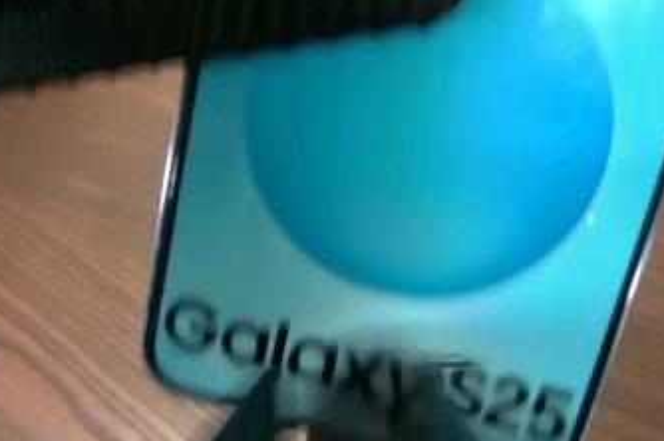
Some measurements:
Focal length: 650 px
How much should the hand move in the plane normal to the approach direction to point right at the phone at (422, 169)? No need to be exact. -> 1 cm to the right, 3 cm up
